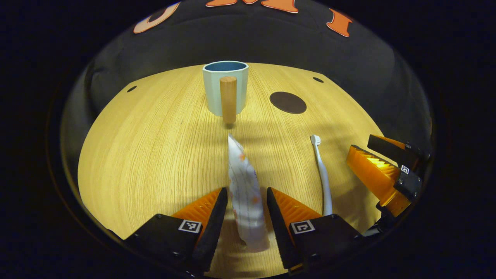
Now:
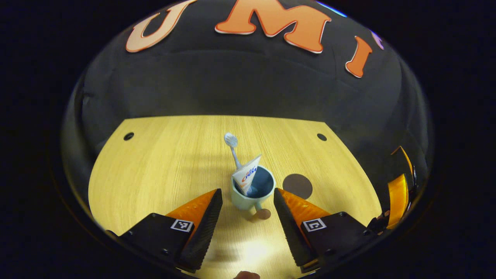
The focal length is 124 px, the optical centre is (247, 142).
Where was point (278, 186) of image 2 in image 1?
[263, 98]
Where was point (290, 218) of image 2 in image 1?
on the gripper
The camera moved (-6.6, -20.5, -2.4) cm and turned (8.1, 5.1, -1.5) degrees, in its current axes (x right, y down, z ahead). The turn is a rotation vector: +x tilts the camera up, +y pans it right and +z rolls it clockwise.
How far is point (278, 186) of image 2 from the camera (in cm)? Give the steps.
Match in image 1: (263, 98)
Lens distortion: too large to triangulate
Depth ~ 30.2 cm
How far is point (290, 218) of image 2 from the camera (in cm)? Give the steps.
Match in image 1: it moves with the camera, so can't triangulate
Depth ~ 8.1 cm
